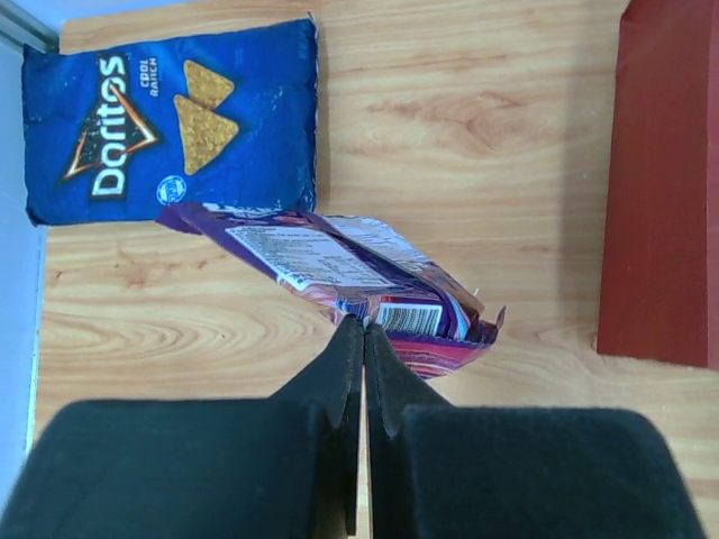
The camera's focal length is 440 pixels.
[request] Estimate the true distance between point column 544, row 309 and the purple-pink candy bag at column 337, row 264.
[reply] ~0.230 metres
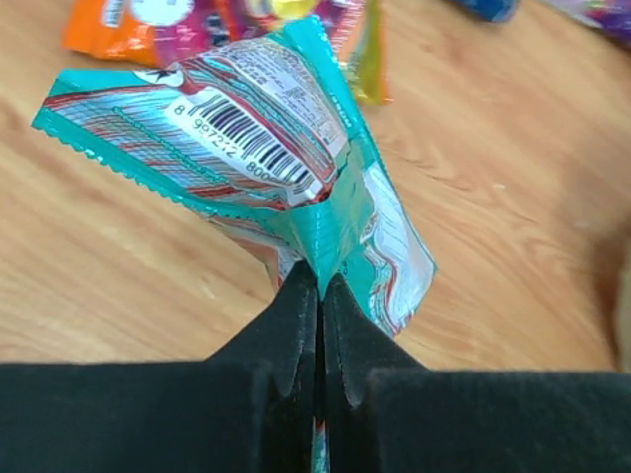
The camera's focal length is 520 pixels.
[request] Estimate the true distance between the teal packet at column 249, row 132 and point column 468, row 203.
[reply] ~0.235 metres
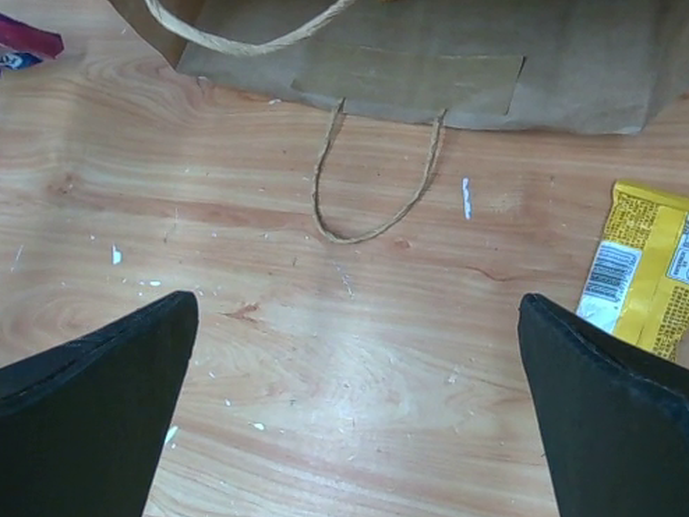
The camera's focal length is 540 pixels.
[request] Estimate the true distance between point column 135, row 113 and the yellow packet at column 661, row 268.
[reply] ~0.378 metres
